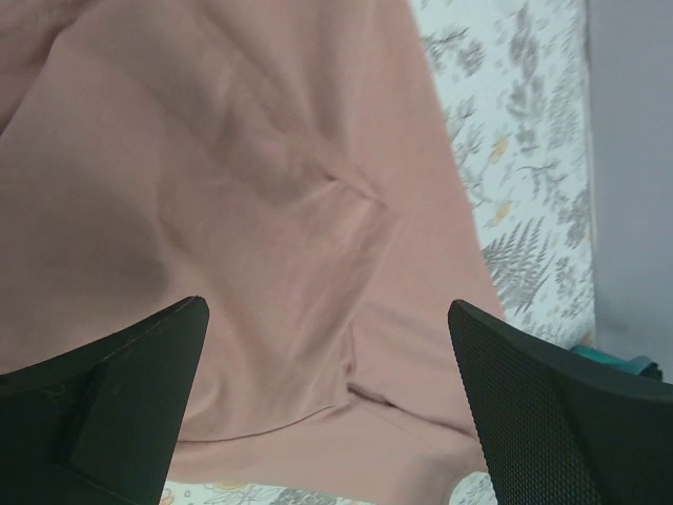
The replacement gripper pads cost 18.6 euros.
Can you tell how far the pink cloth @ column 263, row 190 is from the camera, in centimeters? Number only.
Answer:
18.6
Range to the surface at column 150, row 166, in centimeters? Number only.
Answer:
15.3
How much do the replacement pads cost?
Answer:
18.6 euros
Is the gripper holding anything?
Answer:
No, its jaws are open with nothing gripped between them.
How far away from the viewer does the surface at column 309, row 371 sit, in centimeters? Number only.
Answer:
26.1
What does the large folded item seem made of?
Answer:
Soft fabric
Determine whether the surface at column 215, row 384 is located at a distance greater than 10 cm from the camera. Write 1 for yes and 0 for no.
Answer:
1
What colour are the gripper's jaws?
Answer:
Black or dark grey
